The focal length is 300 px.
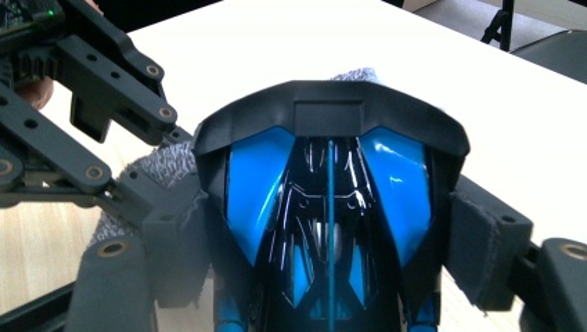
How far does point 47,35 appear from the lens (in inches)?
4.23

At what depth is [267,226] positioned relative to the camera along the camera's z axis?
0.238 feet

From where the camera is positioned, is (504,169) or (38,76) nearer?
(38,76)

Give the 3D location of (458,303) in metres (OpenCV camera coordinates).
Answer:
(0.099, 0.083, 0.179)

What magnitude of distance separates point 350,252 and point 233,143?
0.130 feet

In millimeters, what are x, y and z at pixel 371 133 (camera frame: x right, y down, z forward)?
(19, -8, 74)

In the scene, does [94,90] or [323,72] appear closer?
[94,90]

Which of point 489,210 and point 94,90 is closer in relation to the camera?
point 489,210

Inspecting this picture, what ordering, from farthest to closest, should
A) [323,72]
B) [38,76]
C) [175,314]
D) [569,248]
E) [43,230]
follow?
1. [323,72]
2. [43,230]
3. [175,314]
4. [38,76]
5. [569,248]

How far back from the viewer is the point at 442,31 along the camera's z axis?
38.0 centimetres

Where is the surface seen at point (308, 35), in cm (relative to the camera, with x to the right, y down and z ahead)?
(2.0, -17.2, 39.5)

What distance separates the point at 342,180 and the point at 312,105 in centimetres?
1.9

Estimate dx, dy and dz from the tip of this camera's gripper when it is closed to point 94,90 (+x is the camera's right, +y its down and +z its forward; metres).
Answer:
(-0.088, -0.036, 0.006)

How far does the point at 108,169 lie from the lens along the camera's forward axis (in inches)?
3.88

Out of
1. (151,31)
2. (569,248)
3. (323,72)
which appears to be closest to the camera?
(569,248)

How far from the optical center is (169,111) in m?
0.12

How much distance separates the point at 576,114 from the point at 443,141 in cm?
30.0

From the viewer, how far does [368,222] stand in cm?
7.5

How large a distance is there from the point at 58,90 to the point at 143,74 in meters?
0.32

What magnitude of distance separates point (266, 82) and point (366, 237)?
285 mm

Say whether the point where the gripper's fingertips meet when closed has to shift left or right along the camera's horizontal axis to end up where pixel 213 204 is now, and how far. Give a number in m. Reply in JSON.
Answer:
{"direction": "left", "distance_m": 0.028}

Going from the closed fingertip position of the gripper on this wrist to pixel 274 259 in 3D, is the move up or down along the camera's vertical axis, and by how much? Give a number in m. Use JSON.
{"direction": "down", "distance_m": 0.017}

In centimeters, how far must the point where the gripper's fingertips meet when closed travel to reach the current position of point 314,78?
24.4

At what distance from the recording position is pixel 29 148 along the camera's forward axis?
0.295ft

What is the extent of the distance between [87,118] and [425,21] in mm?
412

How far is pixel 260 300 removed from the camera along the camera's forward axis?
76 mm

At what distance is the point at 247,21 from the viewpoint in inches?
17.04
